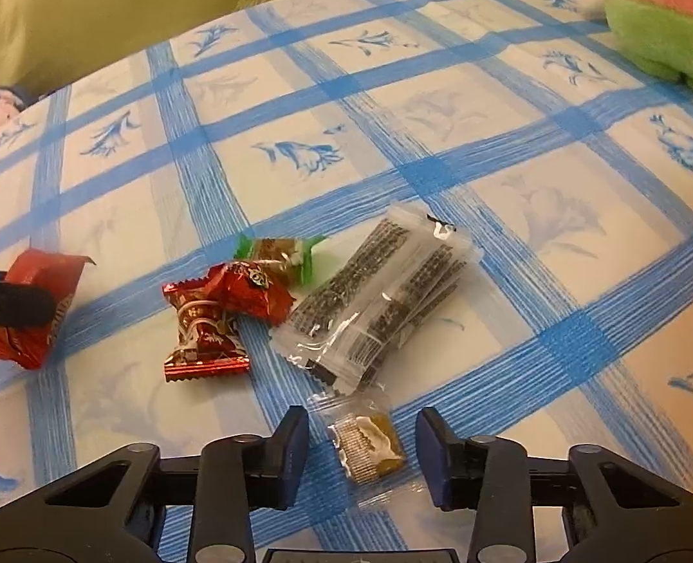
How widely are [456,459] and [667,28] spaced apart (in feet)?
1.099

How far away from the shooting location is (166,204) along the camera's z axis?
0.265 m

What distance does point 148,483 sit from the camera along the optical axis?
0.077 metres

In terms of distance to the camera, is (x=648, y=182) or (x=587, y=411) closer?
(x=587, y=411)

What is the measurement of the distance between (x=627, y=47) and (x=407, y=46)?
178mm

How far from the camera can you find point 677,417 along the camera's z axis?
6.02 inches

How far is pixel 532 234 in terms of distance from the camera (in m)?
0.219

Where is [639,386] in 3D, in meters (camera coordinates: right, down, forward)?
(0.118, 0.041, 0.165)

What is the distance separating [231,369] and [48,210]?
0.207 m

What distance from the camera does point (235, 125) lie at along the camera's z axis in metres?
0.307

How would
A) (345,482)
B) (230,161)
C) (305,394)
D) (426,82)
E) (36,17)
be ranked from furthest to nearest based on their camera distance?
(36,17) → (426,82) → (230,161) → (305,394) → (345,482)

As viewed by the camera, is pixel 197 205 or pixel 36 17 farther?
pixel 36 17

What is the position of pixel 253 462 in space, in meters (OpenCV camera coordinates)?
(-0.019, 0.037, 0.093)

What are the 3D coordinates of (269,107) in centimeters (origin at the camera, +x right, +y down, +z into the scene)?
(-5.4, -12.0, 31.5)

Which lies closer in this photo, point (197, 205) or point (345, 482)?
point (345, 482)

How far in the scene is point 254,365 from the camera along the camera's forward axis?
19.3 cm

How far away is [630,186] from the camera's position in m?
0.231

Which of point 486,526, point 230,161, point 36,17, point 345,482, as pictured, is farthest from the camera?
point 36,17

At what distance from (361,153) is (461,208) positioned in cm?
7.0

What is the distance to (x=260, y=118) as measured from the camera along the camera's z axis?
308mm

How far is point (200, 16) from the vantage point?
3.479 feet

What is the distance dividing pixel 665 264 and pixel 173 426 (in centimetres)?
23.6

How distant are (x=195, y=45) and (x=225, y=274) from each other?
1.072 ft
